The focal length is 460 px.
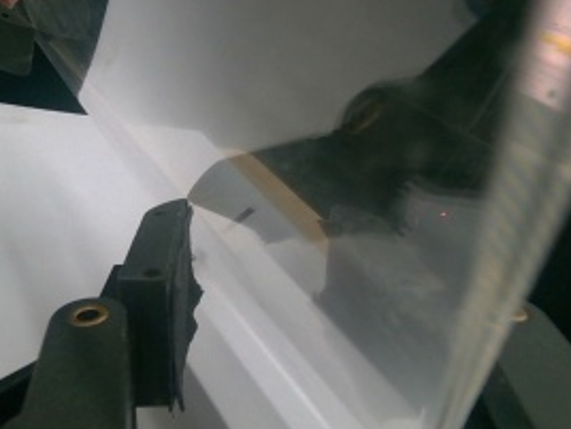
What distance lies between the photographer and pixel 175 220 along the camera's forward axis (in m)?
0.092

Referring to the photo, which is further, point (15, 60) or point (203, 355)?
point (203, 355)

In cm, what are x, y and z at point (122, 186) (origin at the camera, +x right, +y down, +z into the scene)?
(-16.2, -2.8, 44.2)

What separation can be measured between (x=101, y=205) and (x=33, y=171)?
7.2cm

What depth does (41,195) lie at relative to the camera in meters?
0.371

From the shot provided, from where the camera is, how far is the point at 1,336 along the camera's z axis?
24.5 cm

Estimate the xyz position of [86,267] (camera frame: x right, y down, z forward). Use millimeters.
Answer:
(-145, 39, 323)

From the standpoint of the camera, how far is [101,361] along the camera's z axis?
5.7cm

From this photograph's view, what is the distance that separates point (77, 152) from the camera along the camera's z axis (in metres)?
0.460

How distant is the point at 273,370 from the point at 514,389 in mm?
276

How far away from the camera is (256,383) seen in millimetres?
305

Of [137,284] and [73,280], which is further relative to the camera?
[73,280]

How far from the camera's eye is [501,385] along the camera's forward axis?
64 millimetres

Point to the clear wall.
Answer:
(371,80)

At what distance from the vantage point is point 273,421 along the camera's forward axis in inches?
11.24

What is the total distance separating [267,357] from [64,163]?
27.3cm

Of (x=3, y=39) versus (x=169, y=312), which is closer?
(x=169, y=312)
